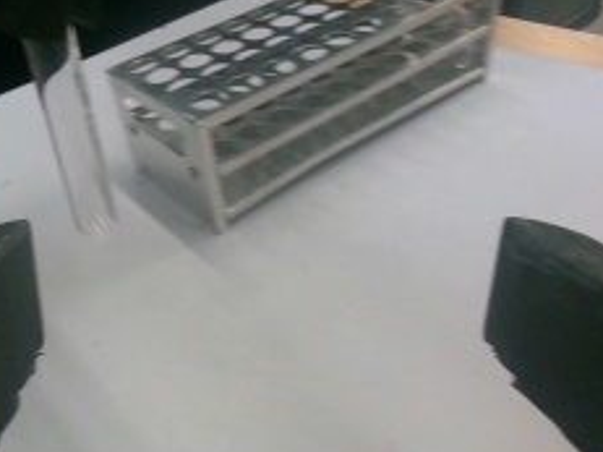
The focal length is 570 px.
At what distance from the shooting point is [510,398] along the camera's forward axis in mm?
236

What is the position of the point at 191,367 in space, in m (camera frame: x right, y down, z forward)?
(-0.050, 0.065, 0.253)

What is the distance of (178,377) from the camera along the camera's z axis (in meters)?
0.249

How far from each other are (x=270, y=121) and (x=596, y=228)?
178mm

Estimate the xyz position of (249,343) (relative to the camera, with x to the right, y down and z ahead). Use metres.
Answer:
(-0.025, 0.055, 0.262)

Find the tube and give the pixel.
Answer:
(77, 150)

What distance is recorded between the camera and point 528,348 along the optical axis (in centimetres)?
9.1

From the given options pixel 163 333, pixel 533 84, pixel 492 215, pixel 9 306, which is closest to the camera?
pixel 9 306

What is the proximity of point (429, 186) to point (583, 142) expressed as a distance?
0.334 ft

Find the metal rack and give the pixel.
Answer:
(311, 71)

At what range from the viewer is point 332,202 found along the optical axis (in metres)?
0.340

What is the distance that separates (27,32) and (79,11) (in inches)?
0.72

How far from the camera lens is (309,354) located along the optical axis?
25.7 cm

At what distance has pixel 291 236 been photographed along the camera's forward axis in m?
0.319

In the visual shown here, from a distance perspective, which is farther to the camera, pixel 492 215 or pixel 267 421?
pixel 492 215

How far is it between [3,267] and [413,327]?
0.705ft

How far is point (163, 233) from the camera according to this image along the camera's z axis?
0.327 meters

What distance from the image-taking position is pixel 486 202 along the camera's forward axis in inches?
13.06
